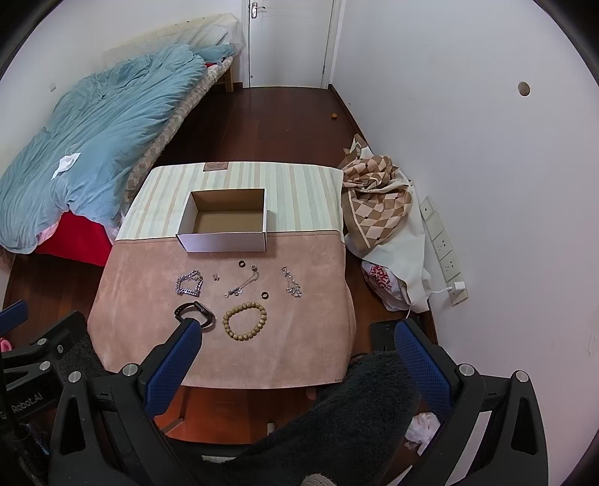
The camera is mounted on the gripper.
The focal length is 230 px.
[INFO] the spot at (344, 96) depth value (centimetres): 170.2
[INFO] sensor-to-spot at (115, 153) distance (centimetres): 47.4
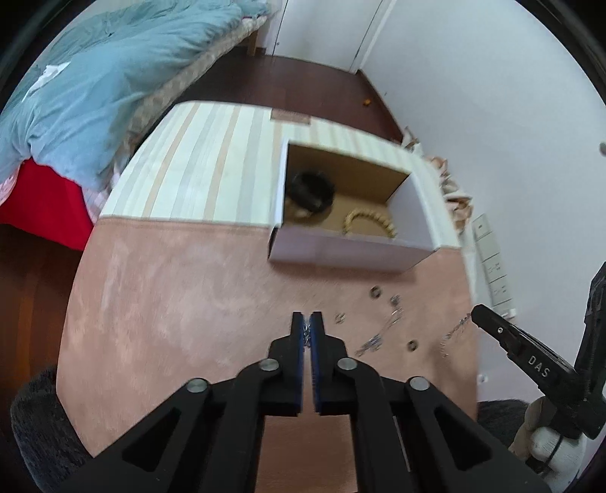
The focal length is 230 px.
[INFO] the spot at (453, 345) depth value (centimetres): 26.6
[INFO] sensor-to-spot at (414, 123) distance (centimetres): 110.9
